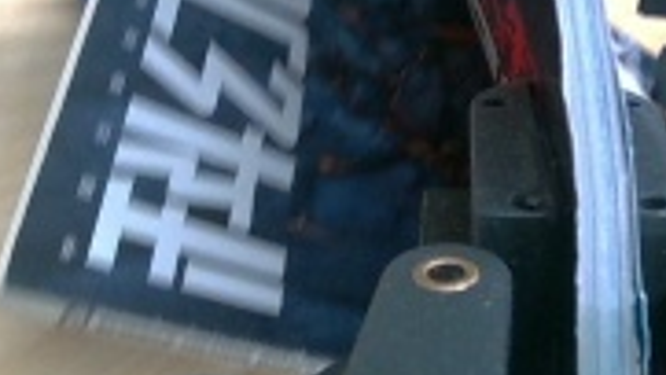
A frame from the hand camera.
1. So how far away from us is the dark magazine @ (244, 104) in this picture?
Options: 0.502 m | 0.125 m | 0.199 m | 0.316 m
0.199 m
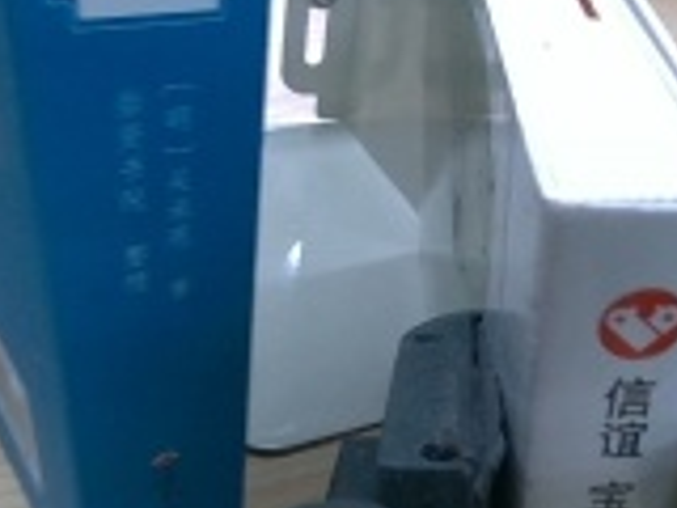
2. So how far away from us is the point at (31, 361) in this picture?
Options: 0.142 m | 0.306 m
0.142 m
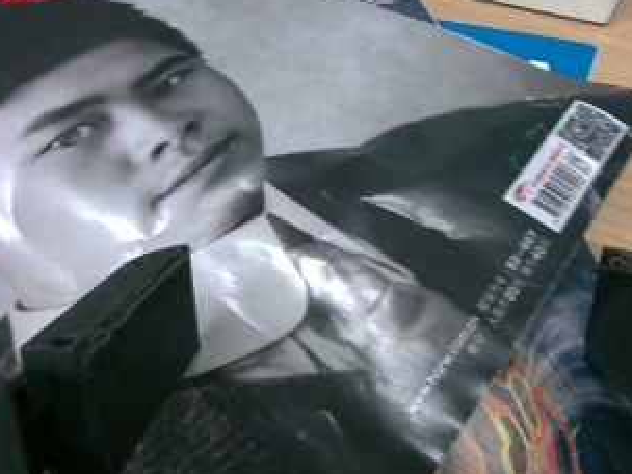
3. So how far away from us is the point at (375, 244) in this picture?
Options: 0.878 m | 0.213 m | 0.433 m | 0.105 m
0.105 m
